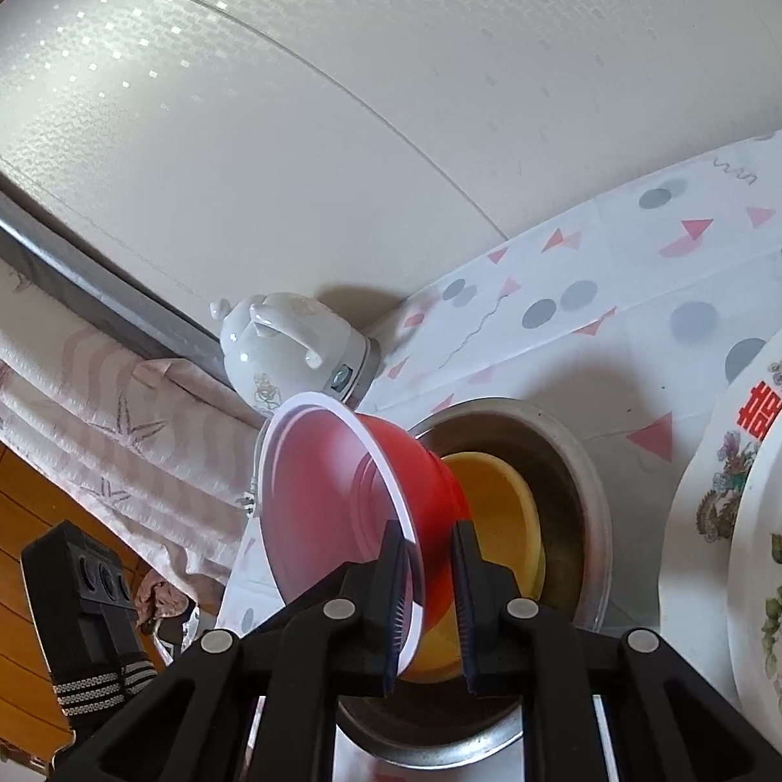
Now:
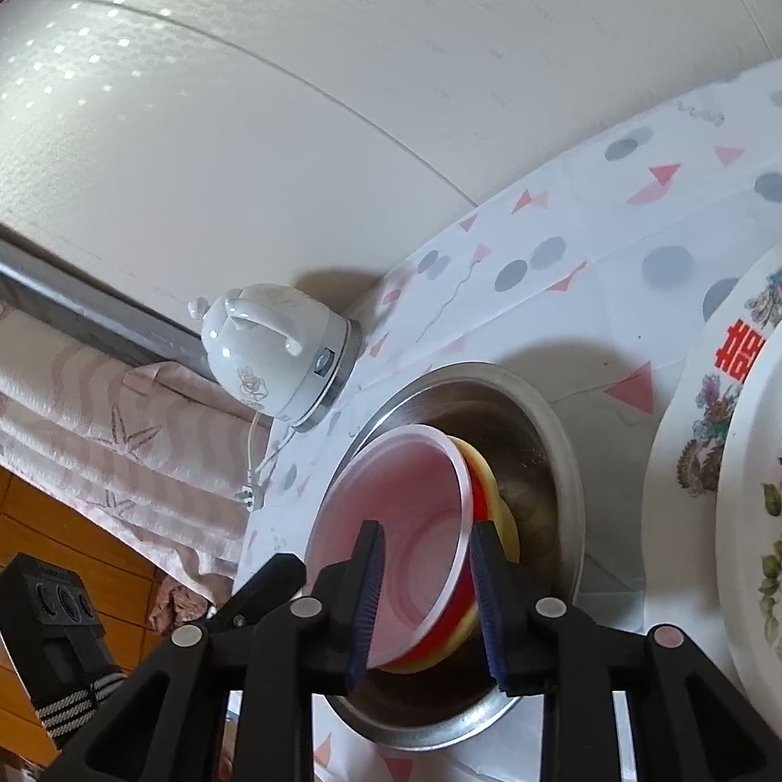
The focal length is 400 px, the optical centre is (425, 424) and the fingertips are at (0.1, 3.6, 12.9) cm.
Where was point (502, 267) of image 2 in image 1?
[530, 303]
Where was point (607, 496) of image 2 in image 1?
[625, 534]
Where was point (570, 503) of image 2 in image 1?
[598, 541]
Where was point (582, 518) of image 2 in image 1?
[610, 556]
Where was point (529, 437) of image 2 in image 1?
[557, 475]
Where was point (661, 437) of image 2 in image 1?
[683, 486]
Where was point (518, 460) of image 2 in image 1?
[543, 497]
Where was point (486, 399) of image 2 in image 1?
[518, 435]
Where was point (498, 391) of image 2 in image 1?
[531, 429]
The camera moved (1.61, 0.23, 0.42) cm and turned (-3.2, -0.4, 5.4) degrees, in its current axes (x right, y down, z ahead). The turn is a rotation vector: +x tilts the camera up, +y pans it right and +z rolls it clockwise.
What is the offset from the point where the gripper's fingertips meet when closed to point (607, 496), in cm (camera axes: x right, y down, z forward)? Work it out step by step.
Match in image 1: (625, 534)
Lens distortion: too large to triangulate
Estimated depth ≈ 15.5 cm
Right of the camera ≈ 7.7 cm
Down from the camera ≈ 3.0 cm
From the fingertips = (right, down, depth) − fingertips = (7.7, 3.0, 15.5) − (0.1, 3.6, 12.9) = (7.6, -0.6, 2.6) cm
Would closing now pinch that exact spot? no
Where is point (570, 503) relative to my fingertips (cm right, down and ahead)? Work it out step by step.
Match in image 1: (598, 541)
Lens distortion: too large to triangulate
Estimated depth ≈ 11.4 cm
Right of the camera ≈ 4.4 cm
Down from the camera ≈ 2.4 cm
From the fingertips = (right, down, depth) − fingertips = (4.4, 2.4, 11.4) − (0.1, 3.6, 12.9) = (4.3, -1.2, -1.5) cm
Would closing now pinch that exact spot? maybe
